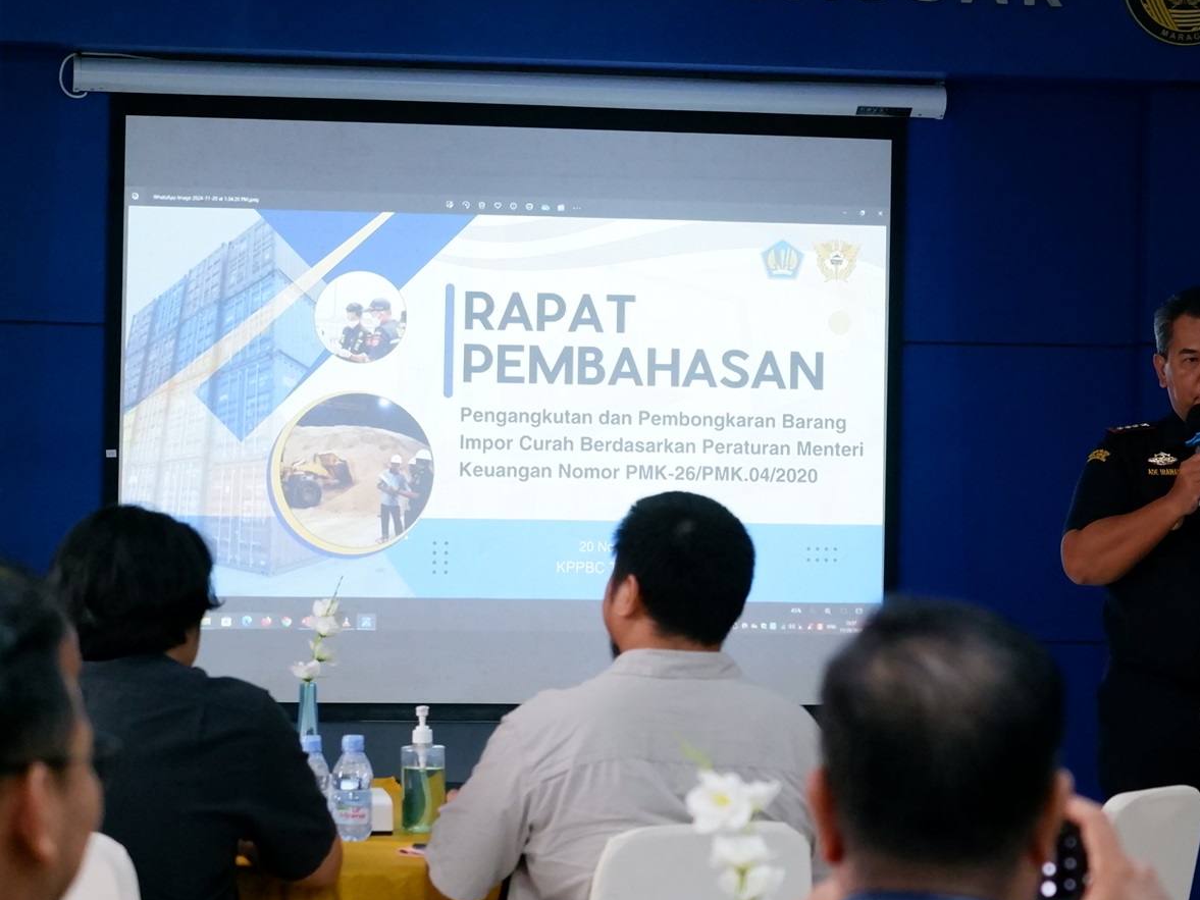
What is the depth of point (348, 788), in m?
6.77
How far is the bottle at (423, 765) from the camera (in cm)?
688.0
